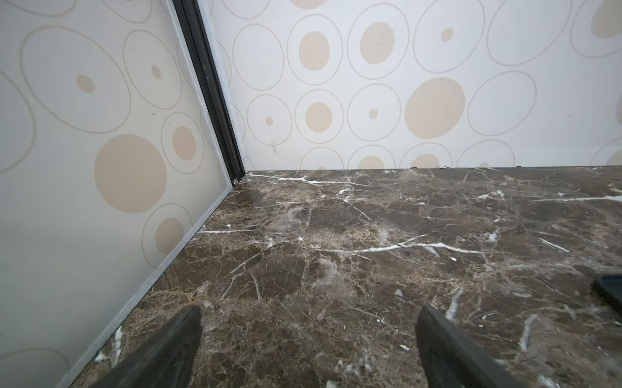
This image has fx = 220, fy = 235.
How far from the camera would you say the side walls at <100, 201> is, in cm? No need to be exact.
It's roughly 27 centimetres from the lens.
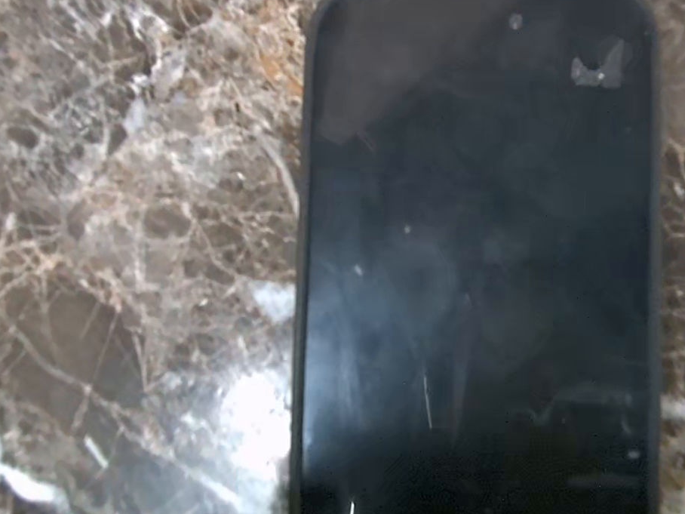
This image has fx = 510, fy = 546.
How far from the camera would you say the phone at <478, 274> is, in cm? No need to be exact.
It's roughly 10 centimetres from the lens.
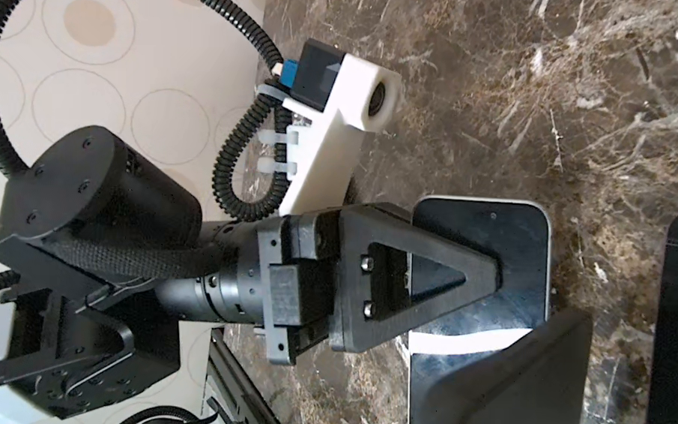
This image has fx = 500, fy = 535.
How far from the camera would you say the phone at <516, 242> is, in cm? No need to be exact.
It's roughly 23 centimetres from the lens.
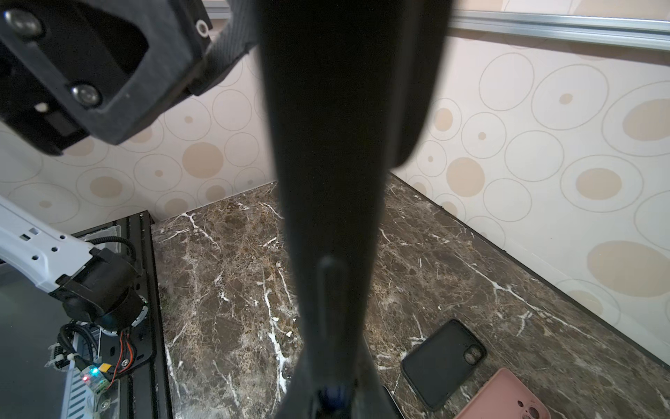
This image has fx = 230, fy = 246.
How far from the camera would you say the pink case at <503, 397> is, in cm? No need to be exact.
It's roughly 36 centimetres from the lens.
